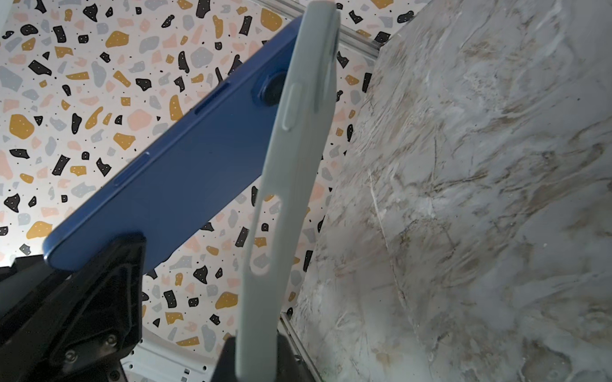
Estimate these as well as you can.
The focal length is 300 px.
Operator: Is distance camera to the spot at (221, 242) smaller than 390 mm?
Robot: no
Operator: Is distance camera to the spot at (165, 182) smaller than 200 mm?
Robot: yes
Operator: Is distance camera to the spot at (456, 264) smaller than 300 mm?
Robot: no
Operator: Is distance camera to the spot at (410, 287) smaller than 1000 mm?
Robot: yes
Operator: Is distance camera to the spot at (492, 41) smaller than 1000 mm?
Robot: yes
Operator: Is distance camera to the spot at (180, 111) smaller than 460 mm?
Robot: no
